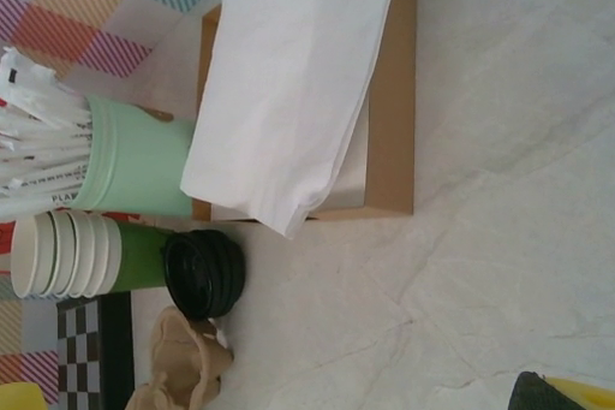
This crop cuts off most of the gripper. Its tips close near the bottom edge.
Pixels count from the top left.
Quick one: is the cups at pixel column 87, row 255 leftward of the tool tip?
Yep.
Along the line the hand is pointing, how far ahead of the fingertips does the cups at pixel column 87, row 255 lie? Give it in inches.
13.0 inches ahead.
